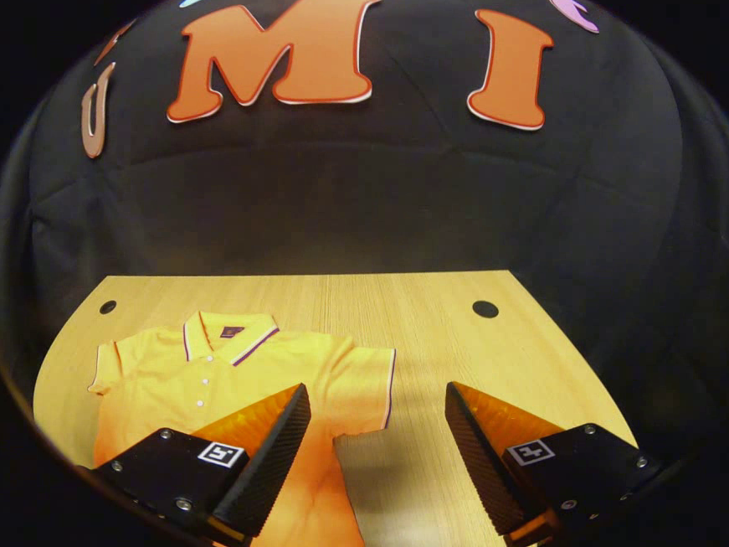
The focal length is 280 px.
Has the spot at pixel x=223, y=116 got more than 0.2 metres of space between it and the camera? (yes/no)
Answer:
Yes
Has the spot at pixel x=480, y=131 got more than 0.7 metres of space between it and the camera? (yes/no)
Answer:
No
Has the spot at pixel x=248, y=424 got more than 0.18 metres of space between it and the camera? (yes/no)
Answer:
No
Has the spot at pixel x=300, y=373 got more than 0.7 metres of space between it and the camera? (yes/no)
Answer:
No
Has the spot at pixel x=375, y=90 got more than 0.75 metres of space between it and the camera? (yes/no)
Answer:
No
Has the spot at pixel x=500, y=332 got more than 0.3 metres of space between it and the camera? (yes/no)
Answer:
Yes
